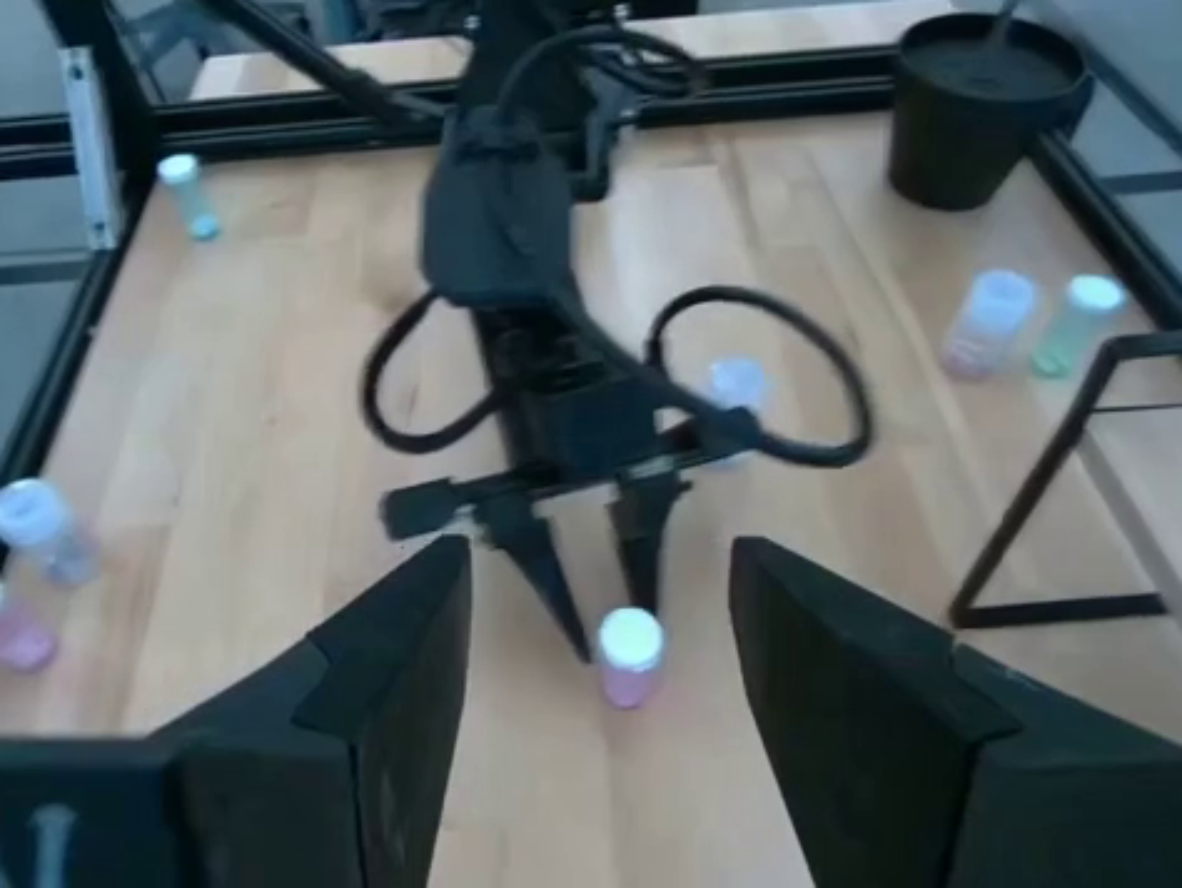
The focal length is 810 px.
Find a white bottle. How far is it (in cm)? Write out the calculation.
Location: (1003, 298)
Endpoints: (959, 378), (1015, 275)
Size in the image = √((1015 − 959)² + (378 − 275)²) = 117 px
Real size ≈ 6.9 cm
Depth = focal length × real size / size in the image = 810 × 6.9 / 117 = 47.8 cm
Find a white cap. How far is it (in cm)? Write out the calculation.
Location: (632, 629)
Endpoints: (599, 639), (662, 639)
Size in the image = 662 − 599 = 63 px
Real size ≈ 2.7 cm
Depth = focal length × real size / size in the image = 810 × 2.7 / 63 = 34.7 cm
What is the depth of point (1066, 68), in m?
0.539
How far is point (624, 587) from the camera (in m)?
0.425
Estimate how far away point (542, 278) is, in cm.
31.0
